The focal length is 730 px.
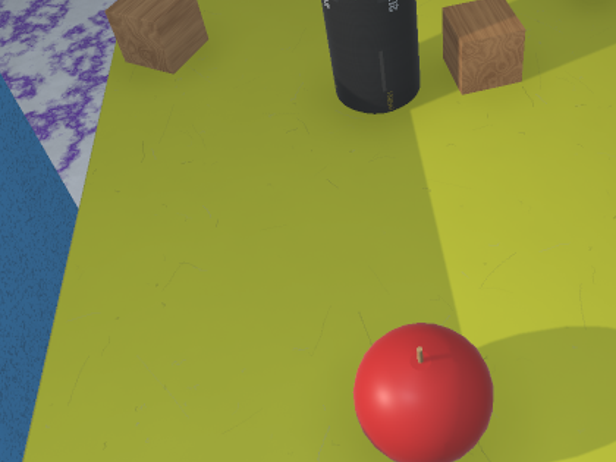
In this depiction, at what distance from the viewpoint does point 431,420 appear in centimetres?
32.3

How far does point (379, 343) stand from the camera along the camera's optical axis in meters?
0.352

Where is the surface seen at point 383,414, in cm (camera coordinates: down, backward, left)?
(8.2, -33.1, -3.4)

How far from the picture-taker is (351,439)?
380mm

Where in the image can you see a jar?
[368,0]

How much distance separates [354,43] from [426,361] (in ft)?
0.791

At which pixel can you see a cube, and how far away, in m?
[157,25], 0.569 m

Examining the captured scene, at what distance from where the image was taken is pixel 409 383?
327 millimetres

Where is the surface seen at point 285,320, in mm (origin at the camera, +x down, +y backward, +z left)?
(52, -433, 13)

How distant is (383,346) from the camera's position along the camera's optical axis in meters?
0.346

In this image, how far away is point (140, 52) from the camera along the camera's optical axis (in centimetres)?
60.4

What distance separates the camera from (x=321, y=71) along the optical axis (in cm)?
57.9

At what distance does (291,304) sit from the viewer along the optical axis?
1.443ft
